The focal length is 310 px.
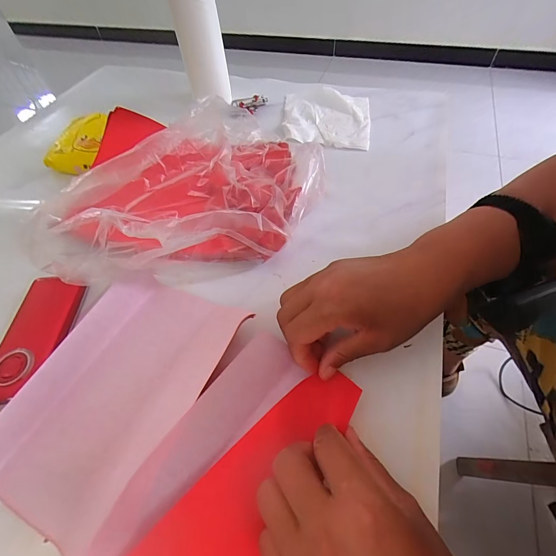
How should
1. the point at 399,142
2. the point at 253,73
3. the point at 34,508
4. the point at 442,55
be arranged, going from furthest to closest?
1. the point at 253,73
2. the point at 442,55
3. the point at 399,142
4. the point at 34,508

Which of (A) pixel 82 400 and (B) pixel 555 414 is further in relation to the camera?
(B) pixel 555 414

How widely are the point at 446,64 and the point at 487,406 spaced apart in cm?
106.4

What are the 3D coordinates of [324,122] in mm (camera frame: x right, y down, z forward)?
(70, -232, 469)

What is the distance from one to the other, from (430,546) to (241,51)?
4.739 ft

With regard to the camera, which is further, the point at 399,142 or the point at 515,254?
the point at 399,142

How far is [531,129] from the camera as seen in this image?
1.009 meters

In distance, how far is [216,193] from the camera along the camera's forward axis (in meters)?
0.375

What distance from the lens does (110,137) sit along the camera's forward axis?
15.84 inches

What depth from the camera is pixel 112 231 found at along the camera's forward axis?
29.5 centimetres

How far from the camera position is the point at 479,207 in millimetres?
258

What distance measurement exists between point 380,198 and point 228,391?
28.4 centimetres

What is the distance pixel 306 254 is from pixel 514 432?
0.600 metres

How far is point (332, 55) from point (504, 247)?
117.0 centimetres

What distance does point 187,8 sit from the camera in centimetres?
41.3

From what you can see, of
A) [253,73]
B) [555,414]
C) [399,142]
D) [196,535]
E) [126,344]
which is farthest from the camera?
[253,73]

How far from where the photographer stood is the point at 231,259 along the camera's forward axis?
1.075 ft

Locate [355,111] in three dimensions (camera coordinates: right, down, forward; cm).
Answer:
(11.6, -25.2, 47.4)

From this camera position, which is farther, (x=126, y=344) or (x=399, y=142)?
(x=399, y=142)

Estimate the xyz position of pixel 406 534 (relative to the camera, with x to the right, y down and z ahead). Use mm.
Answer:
(61, 122, 150)

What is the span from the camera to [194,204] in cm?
33.8

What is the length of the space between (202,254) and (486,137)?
1073 mm

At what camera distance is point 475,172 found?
0.949m
